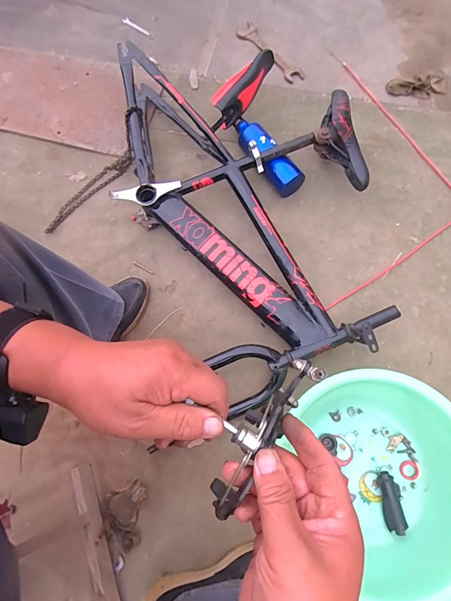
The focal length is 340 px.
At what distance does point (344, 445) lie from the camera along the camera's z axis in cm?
67.9

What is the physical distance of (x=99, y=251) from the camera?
80.5cm

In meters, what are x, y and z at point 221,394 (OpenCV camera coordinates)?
(-0.003, 0.069, 0.251)

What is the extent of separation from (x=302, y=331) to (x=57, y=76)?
93.1cm

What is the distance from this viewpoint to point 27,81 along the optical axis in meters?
0.91

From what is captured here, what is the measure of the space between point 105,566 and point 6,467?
0.878 feet

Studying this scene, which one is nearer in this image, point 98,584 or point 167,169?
point 98,584

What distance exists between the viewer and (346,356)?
727 millimetres

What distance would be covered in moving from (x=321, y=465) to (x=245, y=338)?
0.50 m

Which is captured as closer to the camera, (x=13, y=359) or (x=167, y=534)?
(x=13, y=359)

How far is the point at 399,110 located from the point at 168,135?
1.970 feet

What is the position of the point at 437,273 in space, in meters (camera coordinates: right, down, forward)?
(0.478, -0.060, 0.768)

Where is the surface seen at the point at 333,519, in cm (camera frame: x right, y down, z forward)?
(7.0, 14.1, 21.9)

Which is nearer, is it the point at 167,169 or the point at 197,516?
the point at 197,516

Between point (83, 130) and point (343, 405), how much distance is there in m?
0.91

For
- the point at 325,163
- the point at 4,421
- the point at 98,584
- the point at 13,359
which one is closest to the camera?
the point at 13,359

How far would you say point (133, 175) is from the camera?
83.9 centimetres

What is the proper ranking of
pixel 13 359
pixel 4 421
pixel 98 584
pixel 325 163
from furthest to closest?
pixel 325 163, pixel 98 584, pixel 4 421, pixel 13 359

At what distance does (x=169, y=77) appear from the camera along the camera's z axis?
0.91 meters

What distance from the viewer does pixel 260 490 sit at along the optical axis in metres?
0.22

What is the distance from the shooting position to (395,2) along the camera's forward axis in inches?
36.99

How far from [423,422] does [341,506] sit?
56.9cm

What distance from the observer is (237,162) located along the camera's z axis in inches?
30.21
